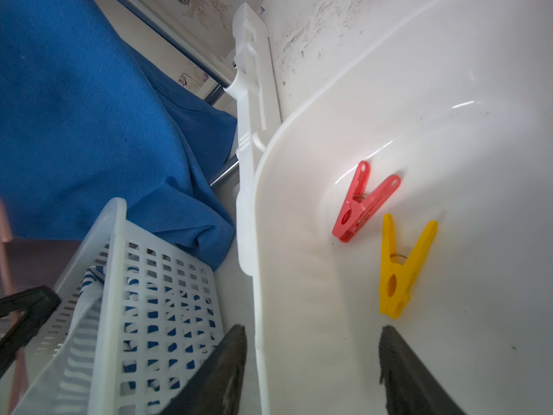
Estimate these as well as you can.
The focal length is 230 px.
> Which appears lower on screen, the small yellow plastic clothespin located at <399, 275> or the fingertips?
In the image, the fingertips appear lower than the small yellow plastic clothespin located at <399, 275>.
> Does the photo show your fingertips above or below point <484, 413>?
The fingertips appear above point <484, 413> in the photo.
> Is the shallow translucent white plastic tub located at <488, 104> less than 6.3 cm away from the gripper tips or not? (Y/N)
N
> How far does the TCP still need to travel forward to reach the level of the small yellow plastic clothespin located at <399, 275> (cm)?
Close to 3.9 cm.
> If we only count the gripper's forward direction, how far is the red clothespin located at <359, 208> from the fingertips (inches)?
Roughly 3.1 in ahead of the tips.
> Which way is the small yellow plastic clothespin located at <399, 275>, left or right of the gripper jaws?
For the small yellow plastic clothespin located at <399, 275>, it's right.
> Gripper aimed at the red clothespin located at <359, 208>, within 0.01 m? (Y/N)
N
